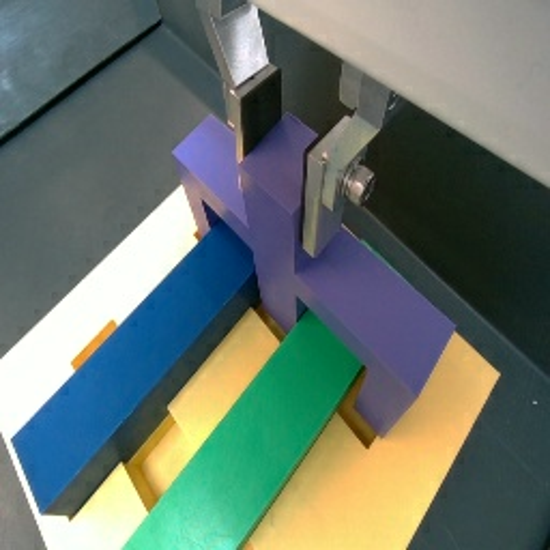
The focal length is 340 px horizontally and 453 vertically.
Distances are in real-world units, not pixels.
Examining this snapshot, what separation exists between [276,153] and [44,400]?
0.604 feet

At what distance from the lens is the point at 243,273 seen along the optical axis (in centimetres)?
20.0

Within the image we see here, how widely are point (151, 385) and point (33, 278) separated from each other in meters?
0.202

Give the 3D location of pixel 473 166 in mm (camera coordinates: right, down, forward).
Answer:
(140, -56, 227)

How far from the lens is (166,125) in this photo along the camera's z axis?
0.367m

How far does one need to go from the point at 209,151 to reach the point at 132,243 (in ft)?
0.299

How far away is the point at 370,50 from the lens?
7.4 centimetres

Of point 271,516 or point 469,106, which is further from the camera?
point 271,516

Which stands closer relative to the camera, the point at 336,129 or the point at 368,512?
the point at 336,129

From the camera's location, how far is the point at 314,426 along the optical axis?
0.165m

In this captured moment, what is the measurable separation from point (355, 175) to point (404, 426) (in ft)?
0.410

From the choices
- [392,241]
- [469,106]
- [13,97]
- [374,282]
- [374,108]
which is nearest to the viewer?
[469,106]

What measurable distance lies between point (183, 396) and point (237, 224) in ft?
0.280

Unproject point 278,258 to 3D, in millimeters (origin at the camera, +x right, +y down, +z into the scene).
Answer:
(5, -6, 162)

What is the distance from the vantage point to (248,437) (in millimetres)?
165

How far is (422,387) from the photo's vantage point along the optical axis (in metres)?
0.134

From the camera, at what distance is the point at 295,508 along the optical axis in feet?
0.579

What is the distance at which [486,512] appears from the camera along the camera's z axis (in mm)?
217

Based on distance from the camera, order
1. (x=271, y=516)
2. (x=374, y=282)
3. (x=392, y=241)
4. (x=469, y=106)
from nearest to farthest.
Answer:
(x=469, y=106), (x=374, y=282), (x=271, y=516), (x=392, y=241)

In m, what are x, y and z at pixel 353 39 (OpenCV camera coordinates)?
(0.019, -0.040, 0.076)

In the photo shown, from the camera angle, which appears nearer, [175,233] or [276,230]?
[276,230]

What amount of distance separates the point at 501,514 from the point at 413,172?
0.614 feet

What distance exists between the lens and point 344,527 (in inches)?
6.76
